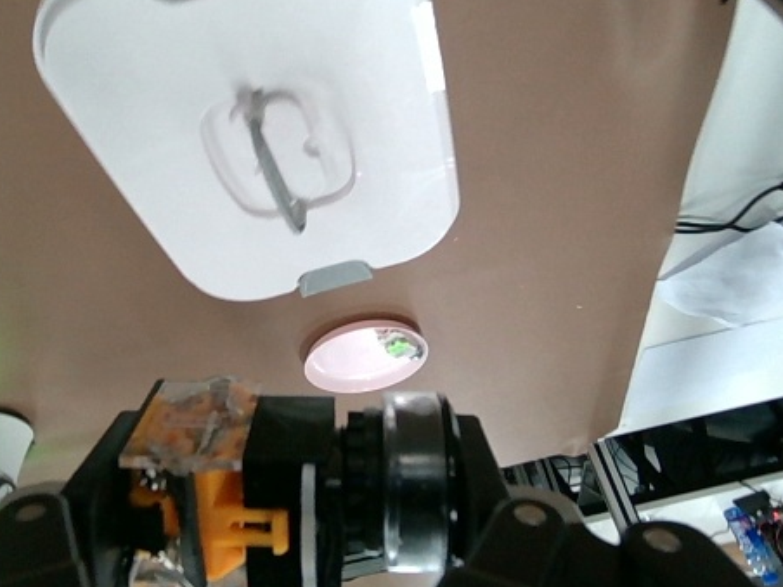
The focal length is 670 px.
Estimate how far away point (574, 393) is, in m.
1.245
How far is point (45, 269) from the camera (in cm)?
75.8
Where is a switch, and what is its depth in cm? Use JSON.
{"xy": [272, 163], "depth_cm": 47.8}
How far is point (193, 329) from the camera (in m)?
0.893
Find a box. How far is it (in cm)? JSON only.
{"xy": [248, 73], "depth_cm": 42.1}
